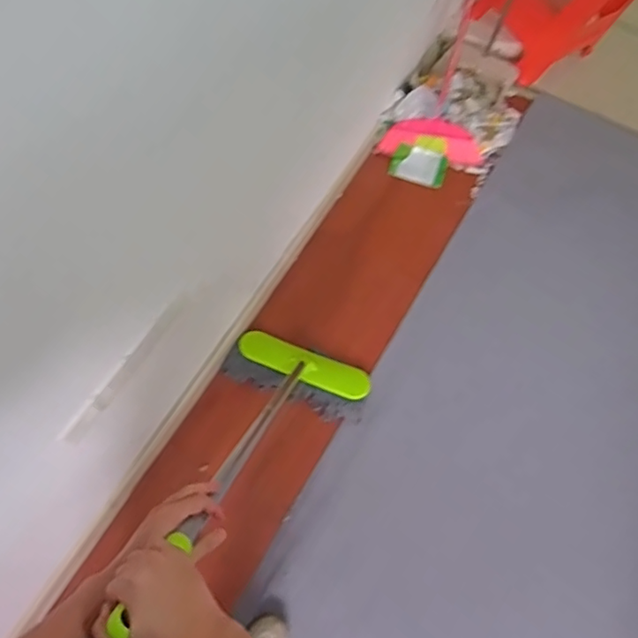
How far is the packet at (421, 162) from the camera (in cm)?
182.6
